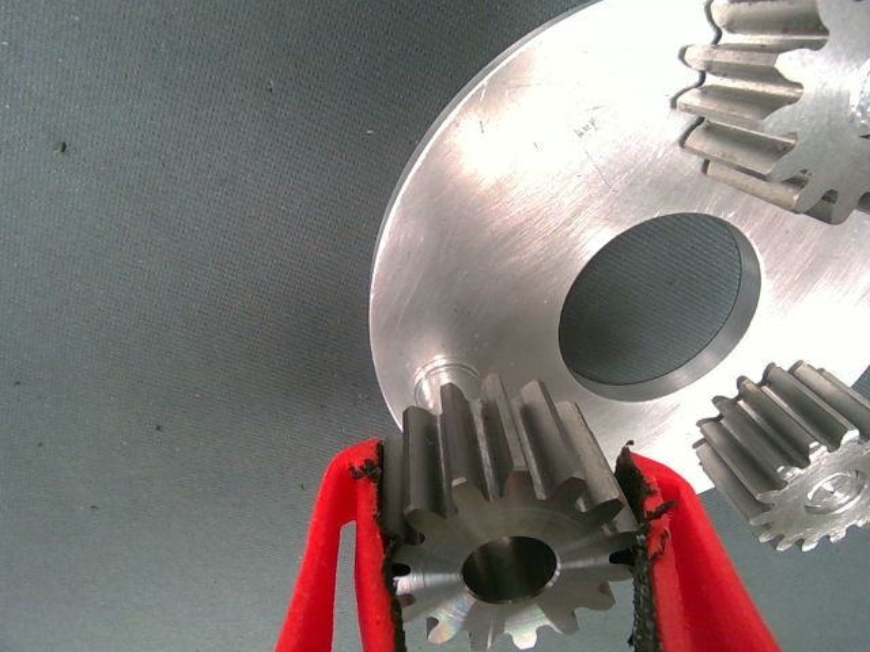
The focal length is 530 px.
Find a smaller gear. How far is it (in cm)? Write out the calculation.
Position in the image: (783, 448)
Edges: (782, 370), (782, 549)
Span in the image = 549 - 370 = 179 px
Actual span ~ 4.5 cm
Distance from the camera = focal length * actual span / span in the image = 530 * 4.5 / 179 = 13.3 cm
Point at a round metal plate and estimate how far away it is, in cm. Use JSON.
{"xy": [553, 155], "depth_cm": 10.2}
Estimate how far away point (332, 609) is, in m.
0.07
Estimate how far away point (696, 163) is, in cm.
10.8
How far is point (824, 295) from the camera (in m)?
0.13
